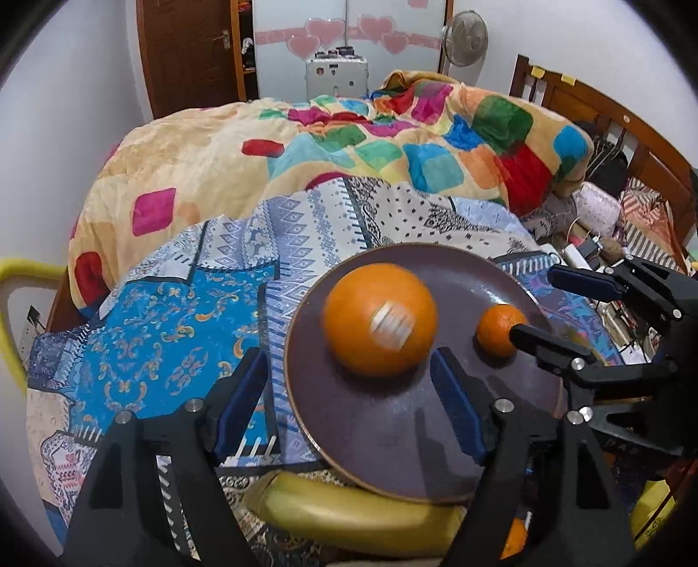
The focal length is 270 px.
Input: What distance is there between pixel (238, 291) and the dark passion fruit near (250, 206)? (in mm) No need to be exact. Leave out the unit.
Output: Dark passion fruit not found
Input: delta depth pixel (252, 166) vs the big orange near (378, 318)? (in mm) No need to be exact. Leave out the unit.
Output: 267
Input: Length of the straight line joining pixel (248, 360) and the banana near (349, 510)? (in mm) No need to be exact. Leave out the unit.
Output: 87
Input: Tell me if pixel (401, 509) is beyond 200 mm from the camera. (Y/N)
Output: N
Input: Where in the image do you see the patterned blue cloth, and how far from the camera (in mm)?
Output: (144, 331), 179 mm
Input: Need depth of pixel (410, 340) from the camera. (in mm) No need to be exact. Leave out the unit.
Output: 135
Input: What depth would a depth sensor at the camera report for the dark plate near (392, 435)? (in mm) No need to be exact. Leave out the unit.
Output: 138
